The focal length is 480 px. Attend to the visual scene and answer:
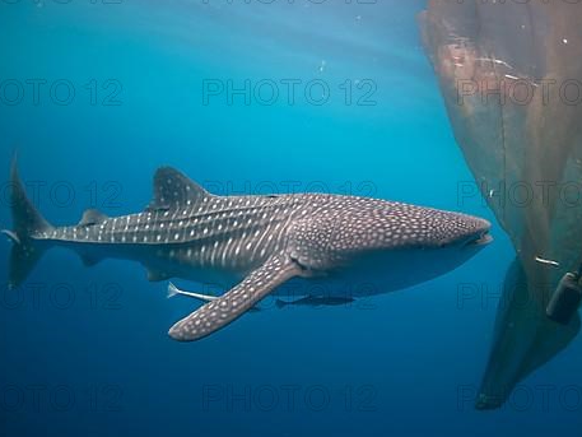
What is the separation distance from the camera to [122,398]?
1394 cm

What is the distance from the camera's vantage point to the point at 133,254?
7386mm

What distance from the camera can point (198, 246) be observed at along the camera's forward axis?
264 inches

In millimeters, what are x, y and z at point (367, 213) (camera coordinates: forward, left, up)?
(5324, -855, 56)

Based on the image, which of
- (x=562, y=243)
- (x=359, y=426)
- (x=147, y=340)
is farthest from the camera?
(x=147, y=340)

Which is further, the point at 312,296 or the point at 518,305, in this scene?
the point at 312,296

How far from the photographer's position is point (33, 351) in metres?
15.7

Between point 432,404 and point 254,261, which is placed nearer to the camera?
point 254,261

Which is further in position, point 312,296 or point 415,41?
point 415,41

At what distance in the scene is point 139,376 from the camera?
14.5 metres

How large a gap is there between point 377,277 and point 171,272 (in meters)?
3.49

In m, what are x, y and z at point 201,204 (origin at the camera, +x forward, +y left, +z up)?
(6.96, 1.25, 0.20)

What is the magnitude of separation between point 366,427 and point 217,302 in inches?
389

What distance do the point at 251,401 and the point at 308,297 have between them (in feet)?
32.9

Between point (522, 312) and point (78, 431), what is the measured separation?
41.1 ft

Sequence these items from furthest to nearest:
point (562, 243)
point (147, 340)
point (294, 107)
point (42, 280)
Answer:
point (294, 107) > point (42, 280) > point (147, 340) > point (562, 243)

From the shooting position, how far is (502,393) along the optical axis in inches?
196

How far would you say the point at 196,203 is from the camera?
7.01 meters

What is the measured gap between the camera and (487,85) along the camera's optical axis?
17.5 feet

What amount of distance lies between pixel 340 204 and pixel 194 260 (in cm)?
229

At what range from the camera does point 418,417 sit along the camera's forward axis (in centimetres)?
1333

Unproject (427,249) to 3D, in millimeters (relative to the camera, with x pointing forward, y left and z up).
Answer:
(4491, -1297, -291)

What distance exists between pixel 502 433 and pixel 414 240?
464 inches
